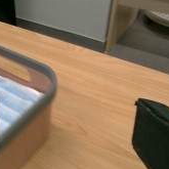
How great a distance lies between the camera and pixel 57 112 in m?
0.317

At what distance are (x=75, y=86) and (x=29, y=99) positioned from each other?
0.369 ft

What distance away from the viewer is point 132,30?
176.7 cm

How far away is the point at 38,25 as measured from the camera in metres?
1.643

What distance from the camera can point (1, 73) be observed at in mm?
301

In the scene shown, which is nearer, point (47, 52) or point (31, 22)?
point (47, 52)

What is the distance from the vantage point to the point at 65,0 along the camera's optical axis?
4.710 ft

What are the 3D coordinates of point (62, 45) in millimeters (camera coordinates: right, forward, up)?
(-45, 458, 79)

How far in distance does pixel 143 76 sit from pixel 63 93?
142 millimetres

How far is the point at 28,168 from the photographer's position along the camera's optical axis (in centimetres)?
24.5

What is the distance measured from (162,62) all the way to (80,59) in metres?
1.142

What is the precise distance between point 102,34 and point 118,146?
125.2 centimetres

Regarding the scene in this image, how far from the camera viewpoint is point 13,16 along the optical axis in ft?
4.426

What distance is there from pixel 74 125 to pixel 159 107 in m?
0.219

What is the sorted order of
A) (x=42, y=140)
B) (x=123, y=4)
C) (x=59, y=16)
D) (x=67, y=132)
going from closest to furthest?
(x=42, y=140) < (x=67, y=132) < (x=123, y=4) < (x=59, y=16)

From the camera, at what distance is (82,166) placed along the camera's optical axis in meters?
0.255

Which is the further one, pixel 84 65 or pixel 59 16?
pixel 59 16

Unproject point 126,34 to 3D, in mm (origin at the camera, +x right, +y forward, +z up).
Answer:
(295, 1718, 363)

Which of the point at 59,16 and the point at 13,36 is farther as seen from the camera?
the point at 59,16

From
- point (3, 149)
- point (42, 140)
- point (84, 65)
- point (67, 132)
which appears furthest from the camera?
point (84, 65)

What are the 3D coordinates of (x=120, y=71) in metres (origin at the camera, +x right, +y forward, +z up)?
(0.060, 0.403, 0.022)

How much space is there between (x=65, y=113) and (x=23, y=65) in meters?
0.094

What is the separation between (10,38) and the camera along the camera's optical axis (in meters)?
0.468
